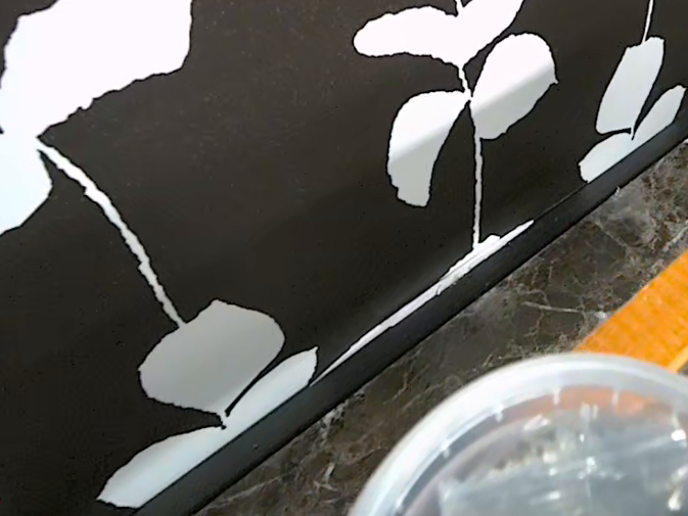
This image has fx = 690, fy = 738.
Operator: depth from camera for the spot at (373, 267)
Report lengths in centimeters.
Robot: It's about 48.8 centimetres away.
Operator: The spot at (373, 267) and the spot at (349, 219): distance, in centimeters?
Robot: 5.5 centimetres or so.
Operator: What distance is the spot at (176, 410) from the camera at, in centimeters?
Robot: Looks like 47.0 centimetres.
